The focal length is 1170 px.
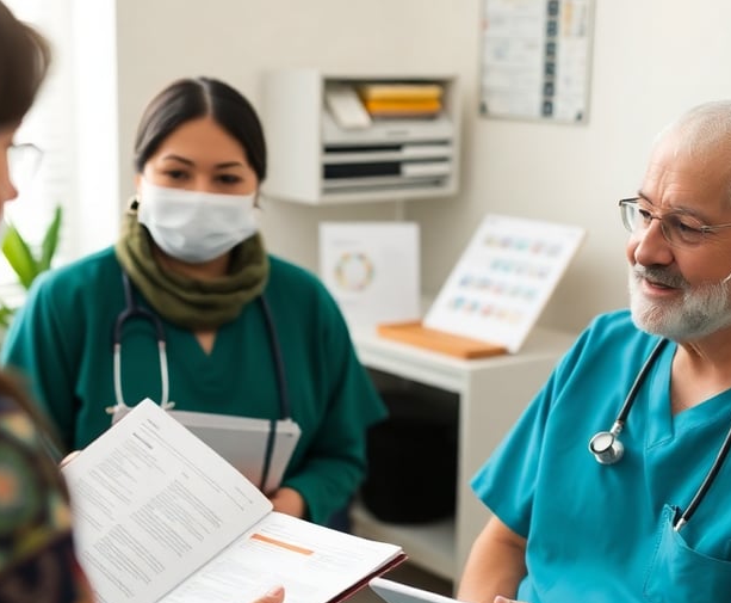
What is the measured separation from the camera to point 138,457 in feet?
4.96

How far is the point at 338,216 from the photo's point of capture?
3530mm

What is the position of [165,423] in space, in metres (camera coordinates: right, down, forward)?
(-0.27, 0.16, 1.55)

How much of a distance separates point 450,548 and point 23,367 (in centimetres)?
150

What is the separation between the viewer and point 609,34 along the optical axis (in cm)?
297

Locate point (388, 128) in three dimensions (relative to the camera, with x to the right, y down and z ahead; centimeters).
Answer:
(6, -47, 323)

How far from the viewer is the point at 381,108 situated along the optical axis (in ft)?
10.6

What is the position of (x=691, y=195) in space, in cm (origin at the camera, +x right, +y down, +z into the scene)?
(42, -14, 153)

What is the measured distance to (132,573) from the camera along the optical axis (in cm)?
143

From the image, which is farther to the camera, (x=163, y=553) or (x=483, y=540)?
(x=483, y=540)

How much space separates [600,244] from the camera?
304 centimetres

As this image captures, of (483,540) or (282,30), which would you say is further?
(282,30)

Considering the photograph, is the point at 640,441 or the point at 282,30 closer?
the point at 640,441

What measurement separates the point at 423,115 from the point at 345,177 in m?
0.30

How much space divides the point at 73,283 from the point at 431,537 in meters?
1.54

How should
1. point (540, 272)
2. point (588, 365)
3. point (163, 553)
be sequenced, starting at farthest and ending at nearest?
point (540, 272), point (588, 365), point (163, 553)

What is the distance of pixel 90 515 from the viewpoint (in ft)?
4.83

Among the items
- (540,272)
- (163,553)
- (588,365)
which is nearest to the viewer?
(163,553)

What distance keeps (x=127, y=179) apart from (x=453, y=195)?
3.15 ft

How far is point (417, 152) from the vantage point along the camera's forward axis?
10.8 feet

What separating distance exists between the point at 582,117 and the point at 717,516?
5.77 feet

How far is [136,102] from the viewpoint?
121 inches

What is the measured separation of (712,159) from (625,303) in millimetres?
1522
